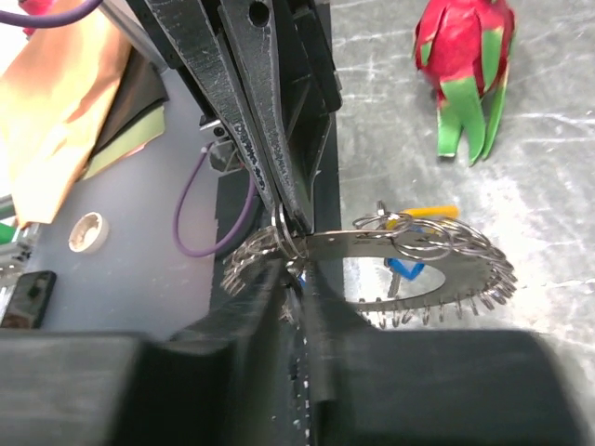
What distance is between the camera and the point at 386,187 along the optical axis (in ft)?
1.270

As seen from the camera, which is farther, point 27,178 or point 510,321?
point 27,178

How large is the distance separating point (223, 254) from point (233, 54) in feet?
1.049

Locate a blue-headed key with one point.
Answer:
[405, 271]

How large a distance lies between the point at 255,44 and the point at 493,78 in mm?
292

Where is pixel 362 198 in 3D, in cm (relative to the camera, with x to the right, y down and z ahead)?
(6.2, -2.4, 39.3)

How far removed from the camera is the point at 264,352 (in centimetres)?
8.6

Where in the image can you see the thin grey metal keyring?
[363,245]

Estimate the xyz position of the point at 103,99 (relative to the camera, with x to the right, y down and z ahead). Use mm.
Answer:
(-382, -231, 689)

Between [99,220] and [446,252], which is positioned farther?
[99,220]

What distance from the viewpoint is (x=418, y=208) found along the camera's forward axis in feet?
1.187

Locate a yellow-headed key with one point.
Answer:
[432,212]

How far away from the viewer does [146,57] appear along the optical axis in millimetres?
682

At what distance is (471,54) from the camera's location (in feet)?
1.088

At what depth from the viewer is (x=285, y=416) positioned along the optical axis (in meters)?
0.323

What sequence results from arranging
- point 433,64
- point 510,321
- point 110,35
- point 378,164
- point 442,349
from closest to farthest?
point 442,349
point 510,321
point 433,64
point 378,164
point 110,35

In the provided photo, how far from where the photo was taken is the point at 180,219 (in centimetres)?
49.0

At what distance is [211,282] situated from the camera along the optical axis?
1.379 feet

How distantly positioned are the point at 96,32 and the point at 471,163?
2.440 feet

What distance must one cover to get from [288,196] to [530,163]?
0.299 metres
